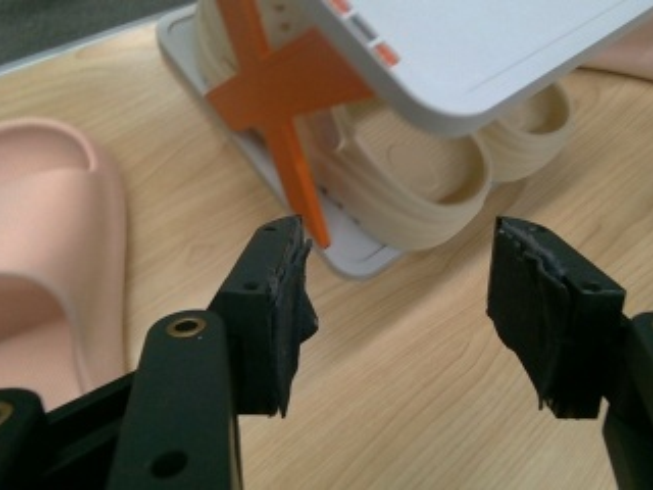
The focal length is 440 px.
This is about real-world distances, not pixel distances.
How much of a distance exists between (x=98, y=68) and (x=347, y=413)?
304 millimetres

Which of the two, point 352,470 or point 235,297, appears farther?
point 352,470

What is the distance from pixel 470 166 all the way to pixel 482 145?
0.049 feet

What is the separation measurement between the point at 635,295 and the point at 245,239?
0.293 m

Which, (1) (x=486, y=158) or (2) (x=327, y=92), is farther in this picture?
(1) (x=486, y=158)

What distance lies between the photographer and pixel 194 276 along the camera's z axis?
28.5 cm

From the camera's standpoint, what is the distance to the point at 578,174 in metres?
0.360

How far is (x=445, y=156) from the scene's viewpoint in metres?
0.297

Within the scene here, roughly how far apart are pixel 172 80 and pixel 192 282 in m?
0.163

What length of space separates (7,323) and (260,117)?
0.601 feet

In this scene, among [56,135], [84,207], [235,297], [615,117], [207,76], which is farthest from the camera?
[615,117]

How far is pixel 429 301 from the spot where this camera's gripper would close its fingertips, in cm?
19.6

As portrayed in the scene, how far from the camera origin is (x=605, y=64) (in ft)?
1.316

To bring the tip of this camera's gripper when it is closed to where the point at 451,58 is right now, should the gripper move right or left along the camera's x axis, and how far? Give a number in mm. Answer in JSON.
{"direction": "right", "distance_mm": 27}

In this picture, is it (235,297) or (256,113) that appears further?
(256,113)

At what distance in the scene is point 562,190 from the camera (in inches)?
13.83

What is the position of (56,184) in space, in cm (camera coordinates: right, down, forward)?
(-14.0, -3.1, 23.8)

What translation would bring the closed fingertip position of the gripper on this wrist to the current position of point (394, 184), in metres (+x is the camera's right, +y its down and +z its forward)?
(0.023, -0.043, 0.143)

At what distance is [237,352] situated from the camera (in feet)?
0.255

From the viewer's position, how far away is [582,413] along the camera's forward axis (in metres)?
0.076

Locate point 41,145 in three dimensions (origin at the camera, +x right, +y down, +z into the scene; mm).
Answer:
(-169, -59, 274)

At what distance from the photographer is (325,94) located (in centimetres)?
19.8

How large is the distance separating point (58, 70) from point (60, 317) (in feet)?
0.614

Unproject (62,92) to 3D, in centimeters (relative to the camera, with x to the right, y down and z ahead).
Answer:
(-18.7, -10.8, 32.6)

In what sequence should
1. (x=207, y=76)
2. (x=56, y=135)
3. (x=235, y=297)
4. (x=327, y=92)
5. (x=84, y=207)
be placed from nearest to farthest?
(x=235, y=297)
(x=327, y=92)
(x=84, y=207)
(x=56, y=135)
(x=207, y=76)

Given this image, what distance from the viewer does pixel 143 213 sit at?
11.73 inches

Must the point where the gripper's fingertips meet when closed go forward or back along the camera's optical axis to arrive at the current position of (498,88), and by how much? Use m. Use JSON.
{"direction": "forward", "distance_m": 0.037}
